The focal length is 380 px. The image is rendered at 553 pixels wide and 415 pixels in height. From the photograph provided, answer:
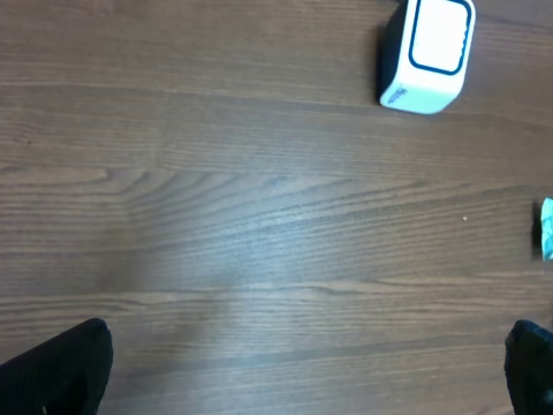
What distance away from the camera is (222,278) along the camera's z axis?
39.7 centimetres

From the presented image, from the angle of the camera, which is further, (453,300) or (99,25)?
(453,300)

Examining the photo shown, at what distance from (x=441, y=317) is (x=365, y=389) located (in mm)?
128

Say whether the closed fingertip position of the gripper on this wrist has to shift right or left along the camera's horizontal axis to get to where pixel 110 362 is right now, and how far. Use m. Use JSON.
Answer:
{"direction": "left", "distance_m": 0.048}

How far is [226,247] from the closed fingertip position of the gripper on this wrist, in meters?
0.313

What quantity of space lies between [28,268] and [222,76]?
0.904 ft

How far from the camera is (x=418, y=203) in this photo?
1.511 feet

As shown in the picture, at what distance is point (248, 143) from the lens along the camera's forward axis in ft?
1.398

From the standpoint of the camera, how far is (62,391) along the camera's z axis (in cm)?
8.0

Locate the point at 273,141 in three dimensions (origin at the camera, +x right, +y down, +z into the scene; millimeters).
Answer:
(-3, -76, 433)

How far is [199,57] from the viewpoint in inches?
16.95

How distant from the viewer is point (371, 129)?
0.463 metres

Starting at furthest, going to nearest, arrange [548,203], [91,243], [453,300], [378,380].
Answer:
[548,203]
[453,300]
[378,380]
[91,243]

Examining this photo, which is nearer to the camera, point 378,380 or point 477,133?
point 378,380

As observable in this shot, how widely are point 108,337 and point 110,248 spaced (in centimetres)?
30.8

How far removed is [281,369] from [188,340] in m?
0.101

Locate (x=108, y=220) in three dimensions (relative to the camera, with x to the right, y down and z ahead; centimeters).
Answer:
(-16.5, 1.3, 38.3)

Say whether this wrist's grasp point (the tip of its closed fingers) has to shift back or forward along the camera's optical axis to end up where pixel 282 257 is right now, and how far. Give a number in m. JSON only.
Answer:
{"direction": "forward", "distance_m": 0.318}

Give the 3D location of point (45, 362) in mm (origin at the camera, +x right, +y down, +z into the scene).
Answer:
(-44, 29, 73)

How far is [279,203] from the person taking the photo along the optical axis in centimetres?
42.2

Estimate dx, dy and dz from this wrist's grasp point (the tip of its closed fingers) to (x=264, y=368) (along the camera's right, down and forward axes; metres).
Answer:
(-0.018, 0.133, 0.295)

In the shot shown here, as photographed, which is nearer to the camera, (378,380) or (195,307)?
(195,307)

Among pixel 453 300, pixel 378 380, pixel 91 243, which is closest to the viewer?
pixel 91 243

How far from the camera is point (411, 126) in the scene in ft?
1.563

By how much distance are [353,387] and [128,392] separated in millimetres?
230

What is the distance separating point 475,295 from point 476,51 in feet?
1.139

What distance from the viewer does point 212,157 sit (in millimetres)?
415
